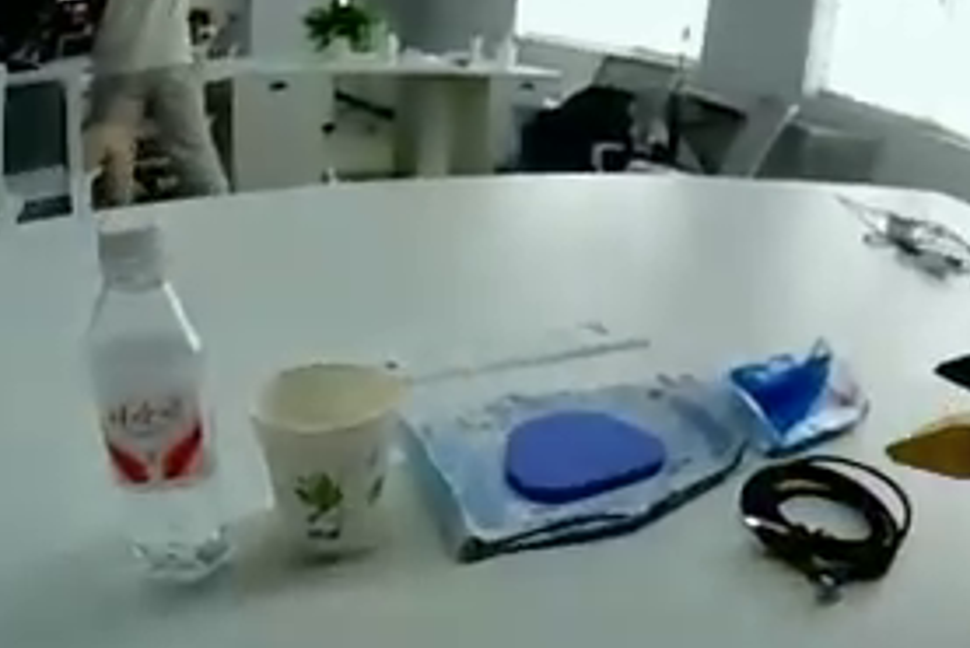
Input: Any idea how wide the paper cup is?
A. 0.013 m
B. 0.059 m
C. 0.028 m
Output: B
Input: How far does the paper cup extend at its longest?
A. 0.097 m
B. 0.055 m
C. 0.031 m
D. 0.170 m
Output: A
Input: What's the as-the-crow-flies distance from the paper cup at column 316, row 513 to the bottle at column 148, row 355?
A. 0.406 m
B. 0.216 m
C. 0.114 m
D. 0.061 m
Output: C
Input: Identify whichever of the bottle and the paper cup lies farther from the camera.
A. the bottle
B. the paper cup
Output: B
